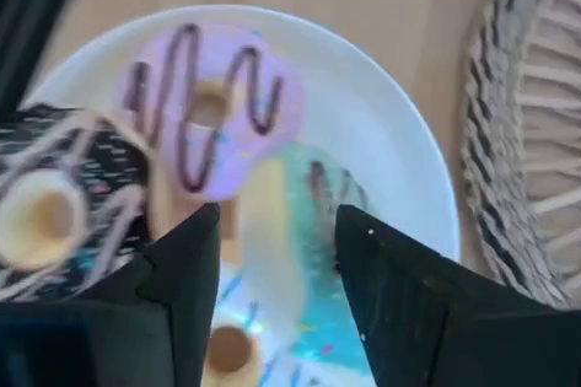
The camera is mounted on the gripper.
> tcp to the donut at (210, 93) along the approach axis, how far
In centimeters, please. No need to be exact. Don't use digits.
seven centimetres
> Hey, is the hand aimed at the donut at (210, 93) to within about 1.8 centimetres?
nope
